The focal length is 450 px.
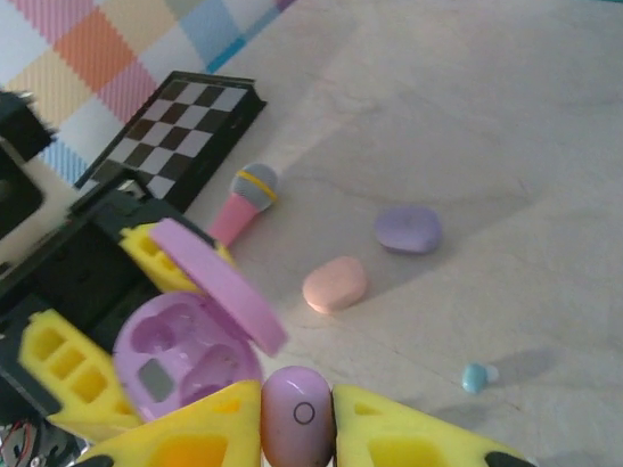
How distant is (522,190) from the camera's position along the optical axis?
41.8 cm

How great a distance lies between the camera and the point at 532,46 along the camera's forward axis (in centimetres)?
51.2

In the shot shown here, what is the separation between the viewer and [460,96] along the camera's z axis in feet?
1.670

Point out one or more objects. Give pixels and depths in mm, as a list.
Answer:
- lilac bud (296,420): 82 mm

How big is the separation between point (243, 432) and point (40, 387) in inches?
4.50

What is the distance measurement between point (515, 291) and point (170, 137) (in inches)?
18.00

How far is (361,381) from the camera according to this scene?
372 millimetres

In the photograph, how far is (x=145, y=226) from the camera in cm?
18.0

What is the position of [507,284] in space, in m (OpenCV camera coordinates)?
(0.162, 0.042, 0.375)

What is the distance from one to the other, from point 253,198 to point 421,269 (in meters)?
0.193

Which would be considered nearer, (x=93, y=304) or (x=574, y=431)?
(x=93, y=304)

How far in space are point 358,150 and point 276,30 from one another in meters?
0.338

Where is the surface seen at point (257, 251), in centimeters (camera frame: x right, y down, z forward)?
(-5.9, 1.9, 48.8)

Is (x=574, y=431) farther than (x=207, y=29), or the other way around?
(x=207, y=29)

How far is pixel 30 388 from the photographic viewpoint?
14.6cm

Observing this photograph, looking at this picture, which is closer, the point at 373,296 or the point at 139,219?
the point at 139,219

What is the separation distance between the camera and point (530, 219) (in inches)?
15.75

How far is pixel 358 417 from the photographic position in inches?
2.95
